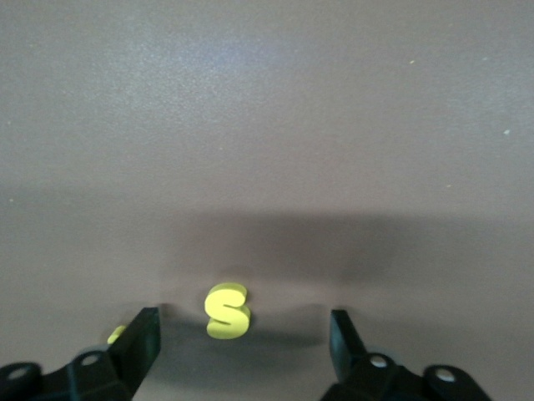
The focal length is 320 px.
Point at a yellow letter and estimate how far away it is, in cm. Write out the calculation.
Position in the image: (227, 309)
Edge pixels: (224, 283), (230, 338)
Span in pixels = sqrt((230 - 224)^2 + (338 - 283)^2) = 55 px
Real span ≈ 2.5 cm
Distance from the camera = focal length * real span / span in pixels = 320 * 2.5 / 55 = 14.5 cm
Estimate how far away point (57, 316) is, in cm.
15.6
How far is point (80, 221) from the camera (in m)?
0.15
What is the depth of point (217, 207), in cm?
14.9
